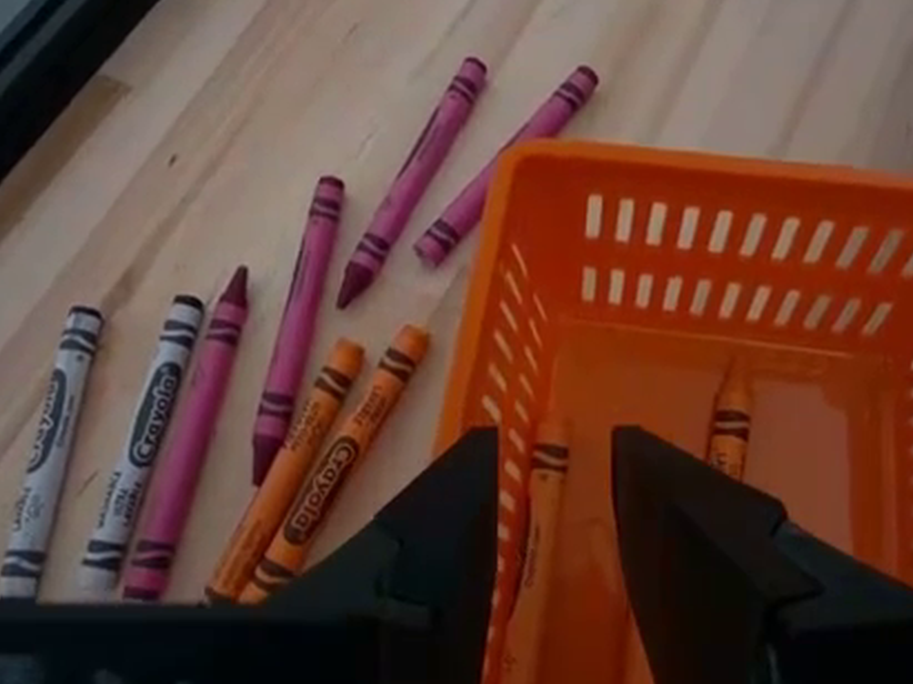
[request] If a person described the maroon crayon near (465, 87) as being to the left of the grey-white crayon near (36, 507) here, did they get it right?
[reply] no
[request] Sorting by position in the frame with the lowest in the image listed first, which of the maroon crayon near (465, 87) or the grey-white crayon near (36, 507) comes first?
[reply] the grey-white crayon
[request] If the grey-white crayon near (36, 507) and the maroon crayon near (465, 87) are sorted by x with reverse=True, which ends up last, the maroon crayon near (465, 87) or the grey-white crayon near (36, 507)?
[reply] the grey-white crayon
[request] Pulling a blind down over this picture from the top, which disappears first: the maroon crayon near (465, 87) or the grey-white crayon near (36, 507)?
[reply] the maroon crayon
